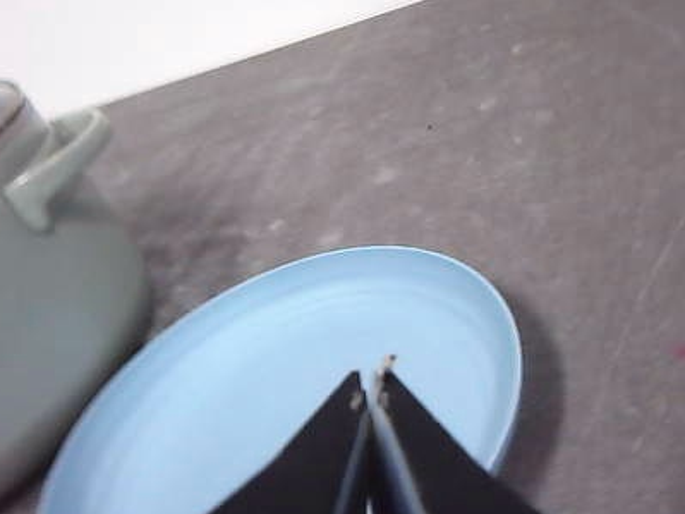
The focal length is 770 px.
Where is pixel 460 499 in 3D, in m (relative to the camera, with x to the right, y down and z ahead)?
(0.013, 0.027, 0.088)

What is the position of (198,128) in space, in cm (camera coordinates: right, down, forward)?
(-13.0, -11.7, 70.2)

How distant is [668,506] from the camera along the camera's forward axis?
231mm

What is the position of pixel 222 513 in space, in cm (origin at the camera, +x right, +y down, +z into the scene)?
(-1.3, 2.8, 8.6)

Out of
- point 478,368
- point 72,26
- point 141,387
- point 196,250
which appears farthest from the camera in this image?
point 72,26

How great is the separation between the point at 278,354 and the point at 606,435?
0.16 m

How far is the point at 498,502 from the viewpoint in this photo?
0.285 ft

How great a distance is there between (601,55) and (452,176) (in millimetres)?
142

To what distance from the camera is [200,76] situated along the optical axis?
0.85 m

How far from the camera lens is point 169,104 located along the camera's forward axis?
2.633 ft

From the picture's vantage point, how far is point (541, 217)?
37.8 cm

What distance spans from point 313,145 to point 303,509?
497 millimetres

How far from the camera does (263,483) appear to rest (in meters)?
0.09

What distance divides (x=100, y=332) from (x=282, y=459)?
0.30m

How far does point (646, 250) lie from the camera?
1.070ft

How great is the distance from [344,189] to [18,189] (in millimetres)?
206

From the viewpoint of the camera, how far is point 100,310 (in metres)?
0.38

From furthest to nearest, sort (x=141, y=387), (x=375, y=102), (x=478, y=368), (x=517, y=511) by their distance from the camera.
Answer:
1. (x=375, y=102)
2. (x=141, y=387)
3. (x=478, y=368)
4. (x=517, y=511)

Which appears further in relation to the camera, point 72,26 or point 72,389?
point 72,26

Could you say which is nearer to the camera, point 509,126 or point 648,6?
point 509,126

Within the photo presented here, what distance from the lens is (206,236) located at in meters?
0.51

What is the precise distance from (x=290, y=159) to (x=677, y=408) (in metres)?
0.36

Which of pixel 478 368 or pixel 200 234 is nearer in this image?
pixel 478 368
